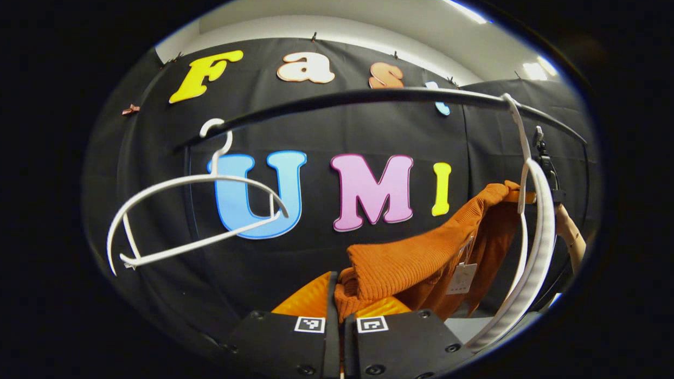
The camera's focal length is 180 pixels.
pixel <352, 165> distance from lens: 57.9 centimeters.
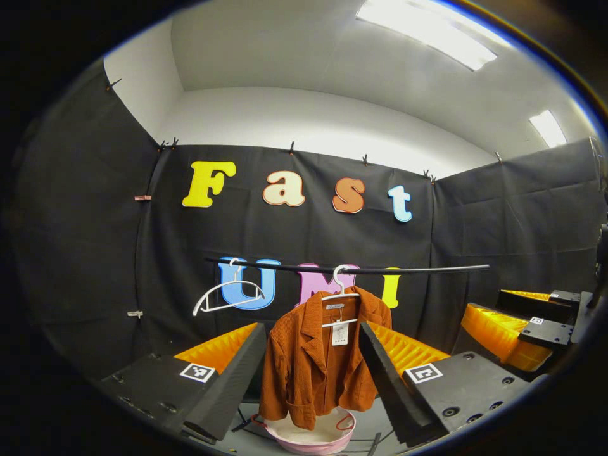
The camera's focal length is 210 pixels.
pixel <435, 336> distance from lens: 96.4 centimeters.
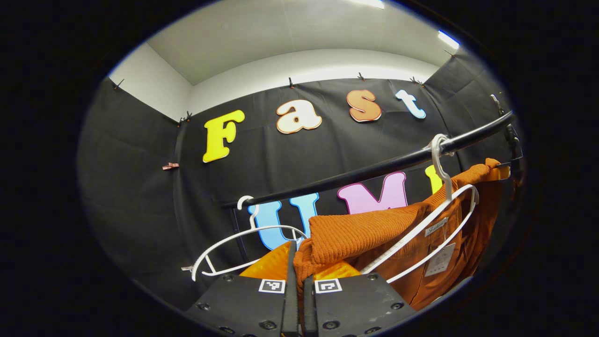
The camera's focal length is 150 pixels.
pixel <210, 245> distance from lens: 60.2 centimeters.
